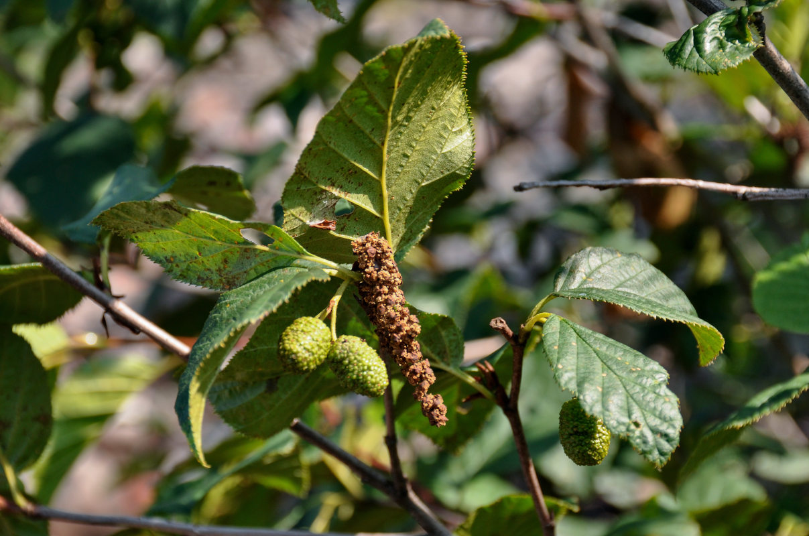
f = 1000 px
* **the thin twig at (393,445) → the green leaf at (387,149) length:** 3 in
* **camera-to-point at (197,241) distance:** 9 in
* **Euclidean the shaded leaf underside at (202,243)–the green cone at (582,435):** 4 in
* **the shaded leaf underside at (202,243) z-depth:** 9 in
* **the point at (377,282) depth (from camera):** 9 in
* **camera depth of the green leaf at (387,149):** 9 in
